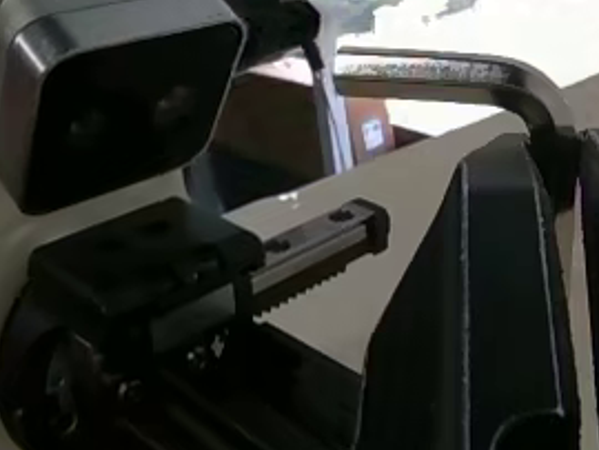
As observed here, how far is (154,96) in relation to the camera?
0.165 meters

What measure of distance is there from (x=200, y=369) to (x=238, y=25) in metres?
0.065

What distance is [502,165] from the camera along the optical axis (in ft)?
0.274

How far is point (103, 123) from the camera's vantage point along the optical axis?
0.535 ft

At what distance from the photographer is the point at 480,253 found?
7.0cm

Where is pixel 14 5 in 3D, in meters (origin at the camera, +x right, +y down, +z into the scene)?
(-0.046, -0.036, 0.149)

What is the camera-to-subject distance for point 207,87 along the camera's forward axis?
17.2 cm

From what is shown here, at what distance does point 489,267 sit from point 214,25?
4.06 inches

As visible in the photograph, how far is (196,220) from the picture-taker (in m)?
0.193

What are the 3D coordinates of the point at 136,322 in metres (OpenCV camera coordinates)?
(-0.029, 0.017, 0.167)

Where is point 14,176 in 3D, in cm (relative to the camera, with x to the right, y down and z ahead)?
(-5.0, -0.9, 16.6)

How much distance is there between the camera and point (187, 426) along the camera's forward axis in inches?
6.31

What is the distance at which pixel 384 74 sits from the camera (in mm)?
103

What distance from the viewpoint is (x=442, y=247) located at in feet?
0.243

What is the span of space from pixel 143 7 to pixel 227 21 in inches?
0.59

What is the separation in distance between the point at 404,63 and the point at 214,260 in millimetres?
85
